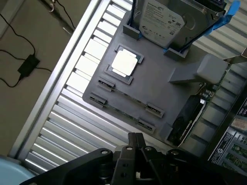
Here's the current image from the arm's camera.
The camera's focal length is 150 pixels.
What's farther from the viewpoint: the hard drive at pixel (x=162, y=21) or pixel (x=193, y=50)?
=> Pixel (x=193, y=50) is deeper.
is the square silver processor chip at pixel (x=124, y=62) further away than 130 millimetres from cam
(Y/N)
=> Y
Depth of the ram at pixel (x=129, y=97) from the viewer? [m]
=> 0.311 metres, roughly.
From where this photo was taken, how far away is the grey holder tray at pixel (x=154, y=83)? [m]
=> 0.310 metres.
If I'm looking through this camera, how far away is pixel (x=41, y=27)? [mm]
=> Estimated at 1144 millimetres.
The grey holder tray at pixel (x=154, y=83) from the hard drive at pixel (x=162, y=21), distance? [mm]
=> It's about 124 millimetres.
